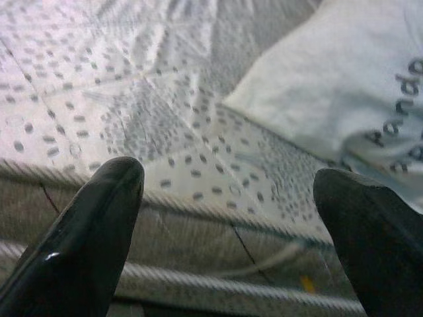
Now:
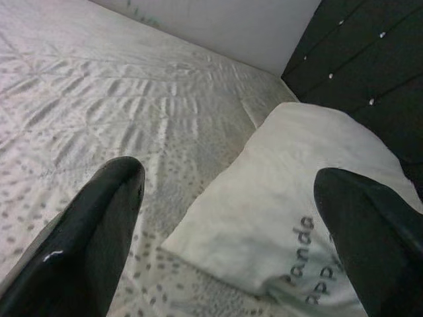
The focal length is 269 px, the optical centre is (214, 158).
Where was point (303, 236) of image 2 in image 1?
[409, 85]
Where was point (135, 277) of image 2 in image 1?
[194, 126]
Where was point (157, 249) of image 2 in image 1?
[217, 105]
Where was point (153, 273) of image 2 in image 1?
[213, 125]
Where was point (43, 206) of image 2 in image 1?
[87, 48]
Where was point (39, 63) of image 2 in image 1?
out of view
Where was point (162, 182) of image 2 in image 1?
[217, 48]
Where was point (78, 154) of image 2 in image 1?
[121, 7]
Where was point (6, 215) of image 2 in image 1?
[49, 51]
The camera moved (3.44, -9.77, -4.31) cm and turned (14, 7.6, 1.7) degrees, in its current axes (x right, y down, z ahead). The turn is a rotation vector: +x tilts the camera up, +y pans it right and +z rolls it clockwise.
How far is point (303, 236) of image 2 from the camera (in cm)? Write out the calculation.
Same point in image 1: (409, 85)
Lens distortion: small
With the camera's turn undone = (409, 85) rotated by (-14, -7.6, -1.7) degrees = (352, 151)
Parallax in y = 151 - 236 = -85 px
Pixels from centre = 151 - 158 = -7 px
Depth = (focal length × move down - pixels from centre × move ahead) / parallax = (269 × (-9.77) - (-7) × (-4.31)) / (-85) = (-2628.13 - 30.17) / (-85) = -2658.3 / (-85) = 31.3 cm
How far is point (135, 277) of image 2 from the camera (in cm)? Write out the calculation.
Same point in image 1: (194, 126)
Lens distortion: small
With the camera's turn undone = (194, 126) rotated by (-14, -7.6, -1.7) degrees = (157, 193)
Parallax in y = 193 - 277 = -84 px
Pixels from centre = 193 - 158 = 35 px
Depth = (focal length × move down - pixels from centre × move ahead) / parallax = (269 × (-9.77) - 35 × (-4.31)) / (-84) = (-2628.13 - (-150.85)) / (-84) = -2477.28 / (-84) = 29.5 cm
